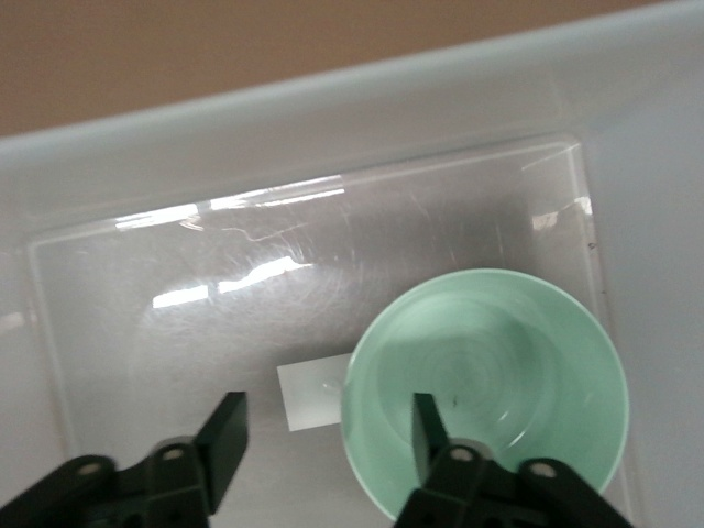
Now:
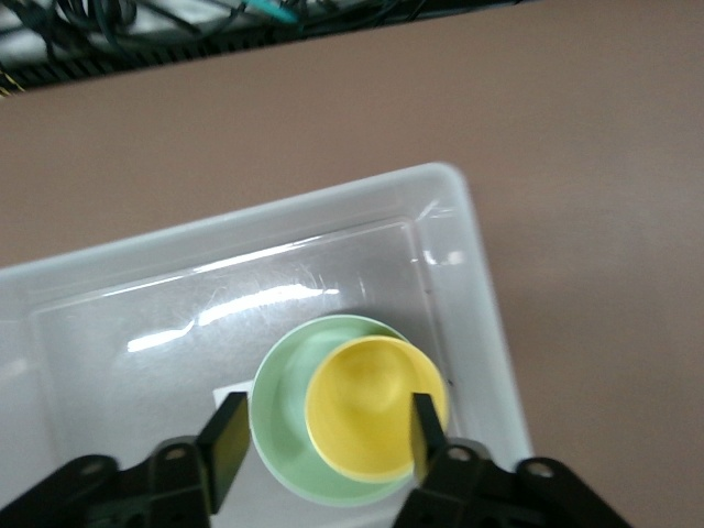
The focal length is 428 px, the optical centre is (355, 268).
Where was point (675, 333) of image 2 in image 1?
out of view
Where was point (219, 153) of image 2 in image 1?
[300, 26]
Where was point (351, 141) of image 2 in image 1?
[496, 17]
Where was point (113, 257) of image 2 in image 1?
[151, 150]
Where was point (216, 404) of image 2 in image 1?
[280, 385]
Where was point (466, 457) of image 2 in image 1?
on the gripper
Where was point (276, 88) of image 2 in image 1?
out of view
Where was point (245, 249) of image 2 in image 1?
[335, 168]
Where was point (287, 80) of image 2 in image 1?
out of view
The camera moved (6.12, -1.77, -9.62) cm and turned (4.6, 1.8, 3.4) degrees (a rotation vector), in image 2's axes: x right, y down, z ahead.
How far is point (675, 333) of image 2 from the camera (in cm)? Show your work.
In image 1: out of view, so can't triangulate
Estimated depth ≈ 32.2 cm
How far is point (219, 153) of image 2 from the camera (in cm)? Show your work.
In image 1: (300, 26)
Lens distortion: small
With the camera's turn undone = (300, 26) rotated by (-4.6, -1.8, -3.4) degrees = (276, 72)
Parallax in y = 72 - 153 = -81 px
Pixels from centre = 72 - 268 = -196 px
Depth = (focal length * move down - pixels from centre * move ahead) / parallax = (428 * (-1.77) - (-196) * (-9.62)) / (-81) = (-757.56 - 1885.52) / (-81) = -2643.08 / (-81) = 32.6 cm
